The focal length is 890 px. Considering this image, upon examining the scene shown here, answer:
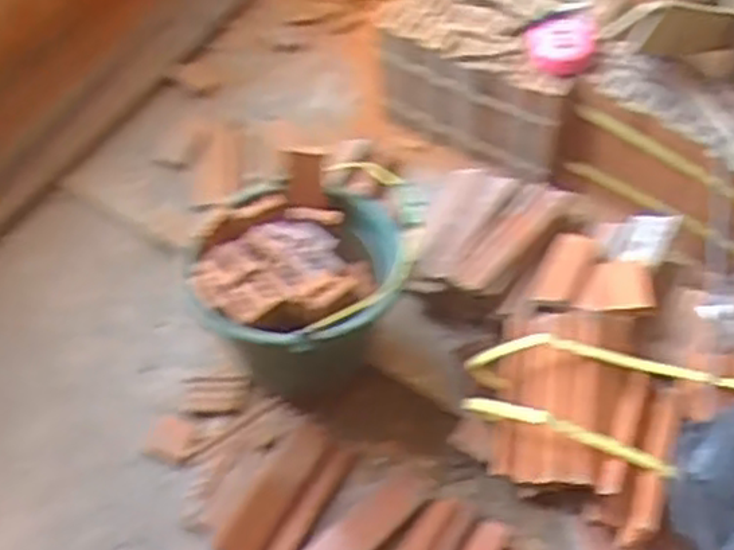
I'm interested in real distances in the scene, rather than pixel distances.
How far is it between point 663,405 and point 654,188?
355 mm

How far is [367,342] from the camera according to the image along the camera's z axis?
1348 mm

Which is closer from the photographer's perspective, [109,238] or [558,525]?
[558,525]

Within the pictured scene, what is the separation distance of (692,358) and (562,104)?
0.424m

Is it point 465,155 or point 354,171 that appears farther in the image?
point 465,155

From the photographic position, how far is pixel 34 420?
1.324 metres

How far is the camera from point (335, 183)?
50.29 inches

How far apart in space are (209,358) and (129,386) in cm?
13.4

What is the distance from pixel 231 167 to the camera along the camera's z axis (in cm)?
151.6

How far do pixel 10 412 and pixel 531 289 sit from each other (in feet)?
2.678

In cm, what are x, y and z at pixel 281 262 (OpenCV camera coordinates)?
(-11.7, -1.7, 120.4)

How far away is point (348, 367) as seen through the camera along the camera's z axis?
1.351 metres

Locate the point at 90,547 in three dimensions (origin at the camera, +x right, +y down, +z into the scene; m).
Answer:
(-0.385, 0.380, 1.218)

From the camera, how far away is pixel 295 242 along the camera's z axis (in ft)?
4.023

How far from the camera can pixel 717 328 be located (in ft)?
4.298

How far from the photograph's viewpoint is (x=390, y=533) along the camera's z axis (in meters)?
1.235

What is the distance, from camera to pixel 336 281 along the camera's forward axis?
1.181 m

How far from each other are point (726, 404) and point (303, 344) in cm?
57.6

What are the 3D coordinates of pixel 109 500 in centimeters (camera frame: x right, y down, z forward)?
(-36.8, 32.3, 125.1)

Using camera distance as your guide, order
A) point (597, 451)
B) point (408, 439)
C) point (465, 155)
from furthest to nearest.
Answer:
point (465, 155), point (408, 439), point (597, 451)

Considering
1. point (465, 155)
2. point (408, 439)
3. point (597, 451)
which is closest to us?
point (597, 451)

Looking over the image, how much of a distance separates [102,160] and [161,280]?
0.265 meters

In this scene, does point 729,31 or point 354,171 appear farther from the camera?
point 729,31
